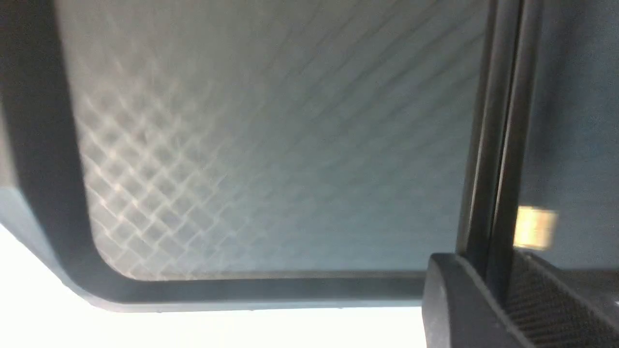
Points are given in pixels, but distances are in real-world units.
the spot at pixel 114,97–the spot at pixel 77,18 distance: 3.2 centimeters
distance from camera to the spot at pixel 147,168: 19.1 centimeters
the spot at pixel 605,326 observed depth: 8.6 centimeters
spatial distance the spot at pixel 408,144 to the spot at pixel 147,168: 11.4 centimeters
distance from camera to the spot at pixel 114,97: 17.9 centimeters
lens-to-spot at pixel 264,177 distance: 19.2 centimeters
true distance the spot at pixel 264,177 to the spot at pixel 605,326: 13.5 centimeters
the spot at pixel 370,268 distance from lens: 20.5 centimeters
